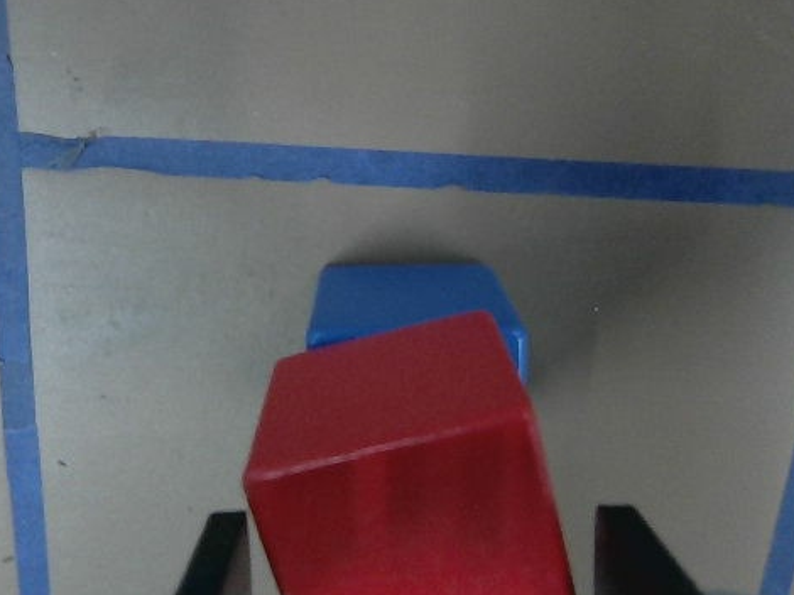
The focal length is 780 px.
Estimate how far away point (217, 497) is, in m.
0.242
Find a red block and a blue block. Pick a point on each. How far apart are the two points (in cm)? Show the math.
Red block: pixel (401, 496), depth ≈ 13.0 cm
Blue block: pixel (364, 298), depth ≈ 19.2 cm
Gap across the image ≈ 3.0 cm
Depth gap = 19.2 - 13.0 = 6.2 cm
Distance = sqrt(gap across the image^2 + depth gap^2) = sqrt(3.0^2 + 6.2^2) = 6.9 cm
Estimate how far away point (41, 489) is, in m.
0.241
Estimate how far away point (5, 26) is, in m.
0.202
